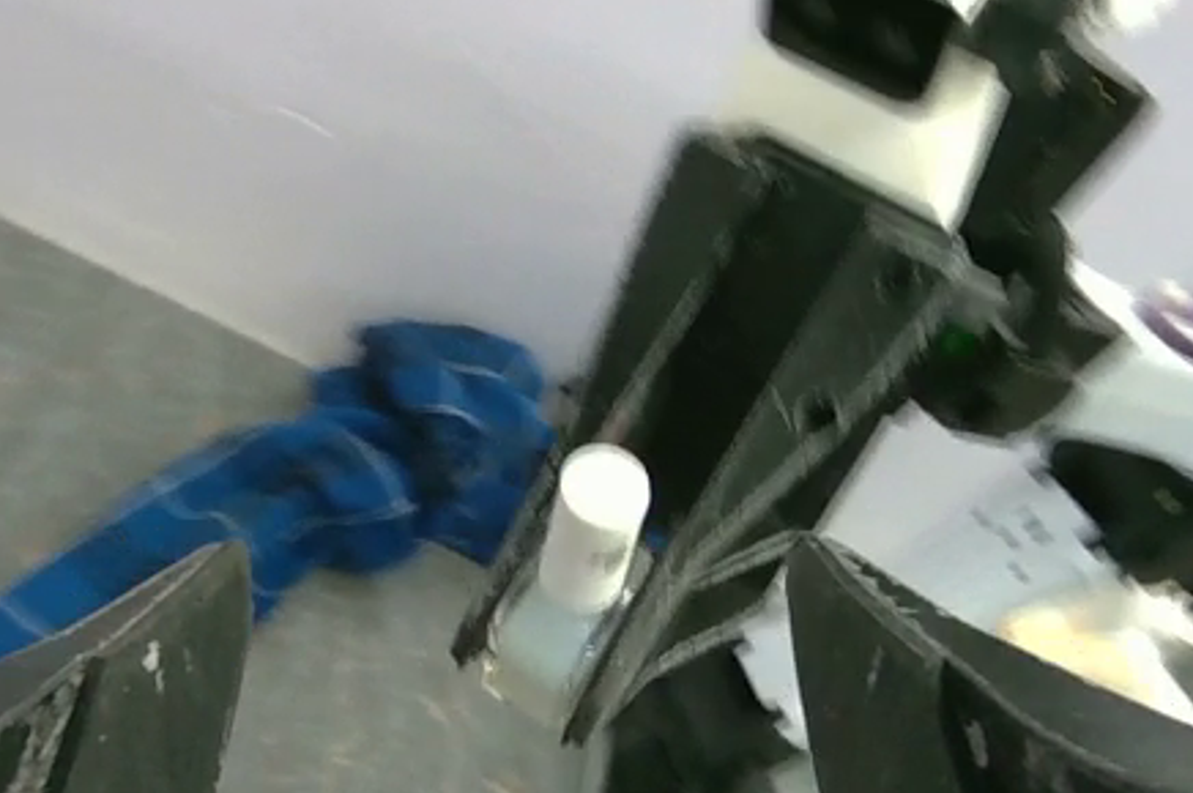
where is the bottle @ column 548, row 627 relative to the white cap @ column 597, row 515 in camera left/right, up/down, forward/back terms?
8 millimetres to the left, 23 millimetres down, 24 millimetres forward
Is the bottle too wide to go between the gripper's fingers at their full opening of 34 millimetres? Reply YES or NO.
NO
